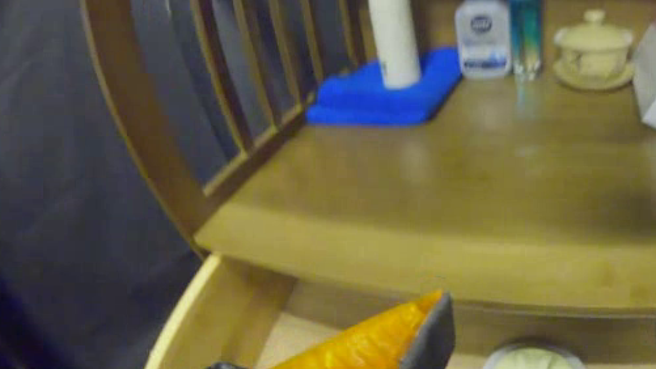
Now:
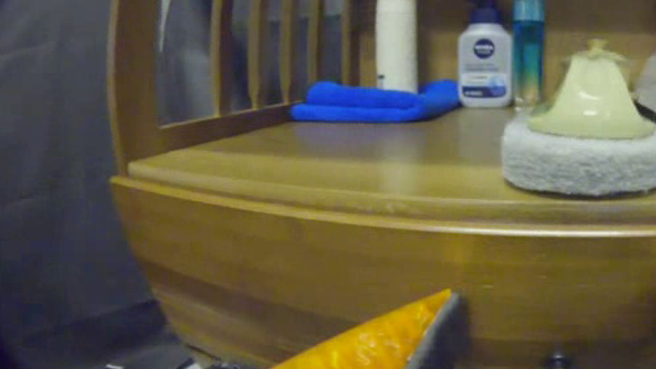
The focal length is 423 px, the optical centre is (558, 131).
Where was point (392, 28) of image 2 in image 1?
[387, 19]
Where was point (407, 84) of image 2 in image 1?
[410, 72]
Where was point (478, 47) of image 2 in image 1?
[475, 23]
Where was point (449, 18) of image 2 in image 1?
out of view
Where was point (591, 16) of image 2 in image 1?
out of view
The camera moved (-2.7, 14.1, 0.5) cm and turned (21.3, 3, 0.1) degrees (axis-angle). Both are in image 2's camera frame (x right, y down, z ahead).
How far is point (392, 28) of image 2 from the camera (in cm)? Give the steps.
Same point in image 1: (387, 19)
Lens distortion: too large to triangulate
Depth: about 40.7 cm
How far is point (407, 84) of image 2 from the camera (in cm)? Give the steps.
Same point in image 1: (410, 72)
Lens distortion: too large to triangulate
Depth: about 42.1 cm
